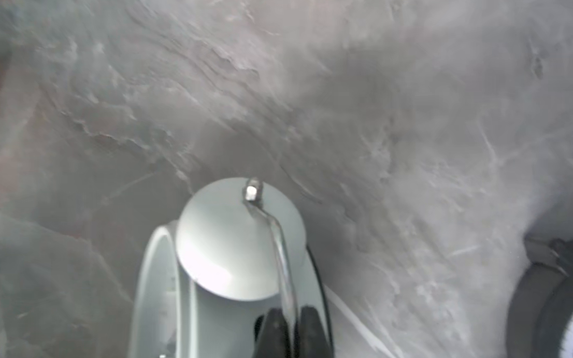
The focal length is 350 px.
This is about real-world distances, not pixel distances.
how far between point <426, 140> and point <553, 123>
~61mm
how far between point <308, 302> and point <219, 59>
~179mm
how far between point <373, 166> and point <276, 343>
~142mm
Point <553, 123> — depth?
~181mm
